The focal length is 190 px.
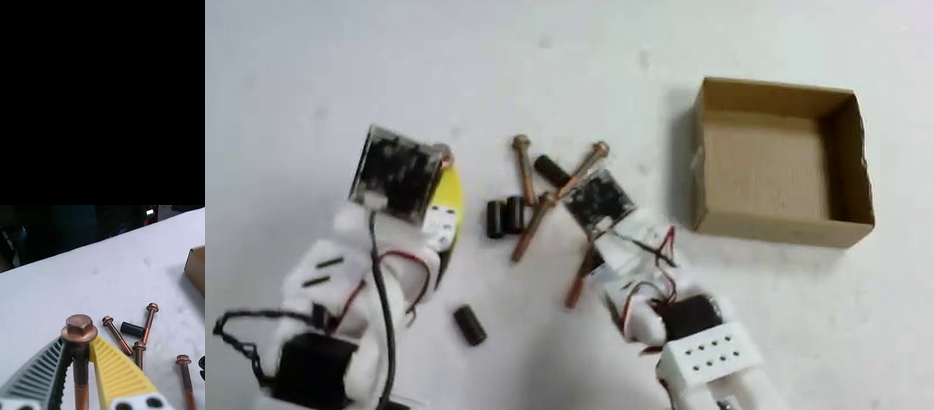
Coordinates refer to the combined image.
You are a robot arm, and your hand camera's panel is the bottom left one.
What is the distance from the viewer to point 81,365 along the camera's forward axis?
0.120 meters

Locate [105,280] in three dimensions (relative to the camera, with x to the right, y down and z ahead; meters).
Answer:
(0.007, -0.056, 0.398)

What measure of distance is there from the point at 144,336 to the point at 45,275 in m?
0.257

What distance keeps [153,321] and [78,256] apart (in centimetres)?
24.0

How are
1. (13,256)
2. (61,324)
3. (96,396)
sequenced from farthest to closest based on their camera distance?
(13,256)
(61,324)
(96,396)

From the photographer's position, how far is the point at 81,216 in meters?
0.455

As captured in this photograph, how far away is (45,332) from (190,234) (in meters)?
0.386

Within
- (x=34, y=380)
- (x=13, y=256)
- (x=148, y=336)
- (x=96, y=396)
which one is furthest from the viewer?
(x=13, y=256)

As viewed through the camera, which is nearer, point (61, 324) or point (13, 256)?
point (61, 324)

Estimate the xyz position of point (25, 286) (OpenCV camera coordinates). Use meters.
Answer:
(-0.169, -0.048, 0.416)

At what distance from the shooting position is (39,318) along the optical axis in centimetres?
35.9

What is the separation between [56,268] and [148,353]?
10.82 inches

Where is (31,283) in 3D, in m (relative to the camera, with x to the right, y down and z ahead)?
(-0.156, -0.052, 0.418)

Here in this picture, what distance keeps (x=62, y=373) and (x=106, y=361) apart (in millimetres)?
23

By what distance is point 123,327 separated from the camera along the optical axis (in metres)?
0.312

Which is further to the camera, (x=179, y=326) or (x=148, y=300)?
(x=148, y=300)

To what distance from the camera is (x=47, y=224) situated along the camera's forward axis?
19.27 inches

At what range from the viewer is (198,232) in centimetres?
45.4

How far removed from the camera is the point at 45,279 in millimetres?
421

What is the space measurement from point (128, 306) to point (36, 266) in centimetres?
24.4

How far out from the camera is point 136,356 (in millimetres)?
287

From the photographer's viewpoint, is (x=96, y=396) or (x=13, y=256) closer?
(x=96, y=396)

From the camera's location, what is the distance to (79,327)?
11.1cm
